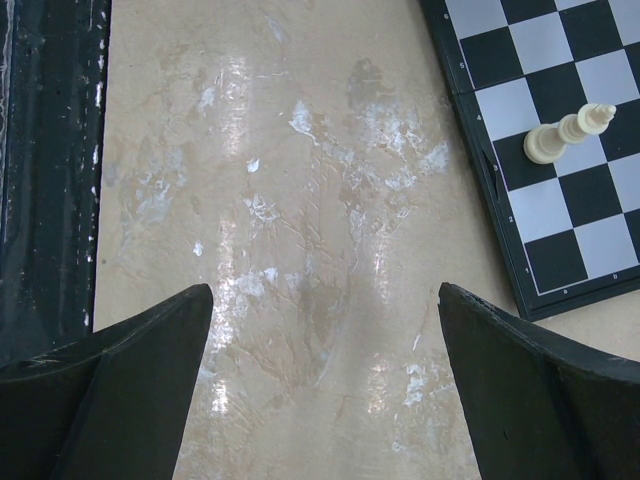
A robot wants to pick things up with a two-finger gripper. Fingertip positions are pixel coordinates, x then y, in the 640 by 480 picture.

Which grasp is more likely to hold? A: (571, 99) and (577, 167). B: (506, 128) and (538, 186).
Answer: A

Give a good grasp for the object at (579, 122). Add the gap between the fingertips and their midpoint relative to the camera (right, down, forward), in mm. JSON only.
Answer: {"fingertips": [[549, 104], [583, 161]], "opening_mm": 39, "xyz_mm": [142, -67, 231]}

